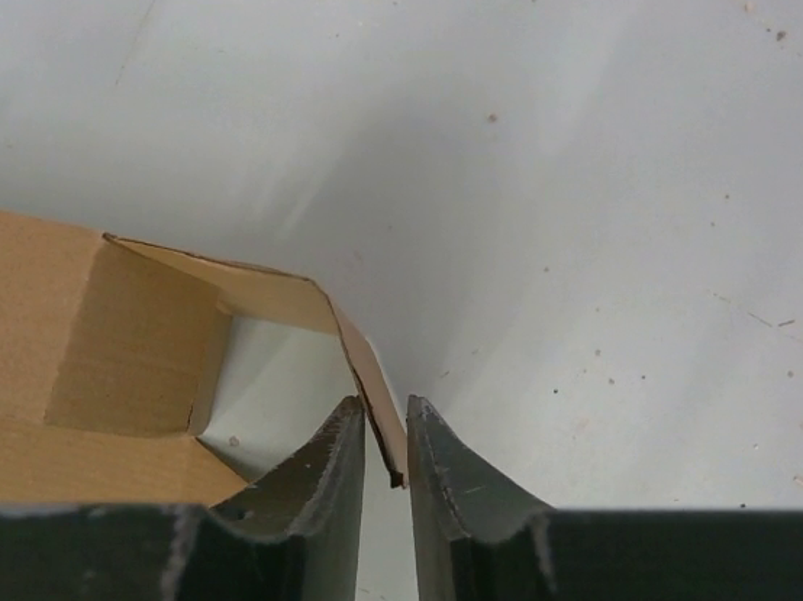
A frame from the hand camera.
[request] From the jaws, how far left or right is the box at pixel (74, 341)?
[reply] Left by 0.076 metres.
